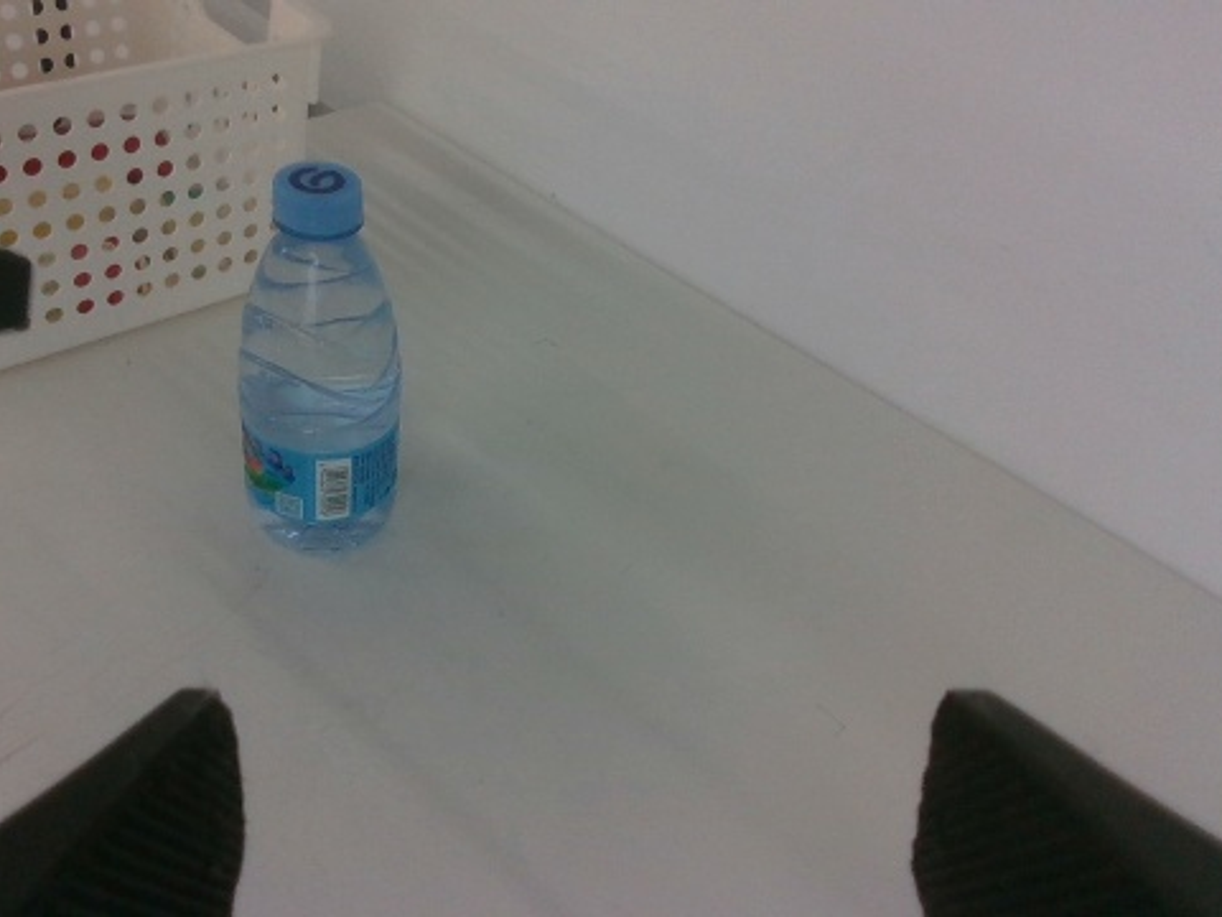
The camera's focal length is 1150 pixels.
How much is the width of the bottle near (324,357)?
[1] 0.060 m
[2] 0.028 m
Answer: 1
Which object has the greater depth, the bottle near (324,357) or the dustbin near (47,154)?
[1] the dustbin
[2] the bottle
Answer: 1
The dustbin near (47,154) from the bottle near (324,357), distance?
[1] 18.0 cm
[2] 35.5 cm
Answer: 1
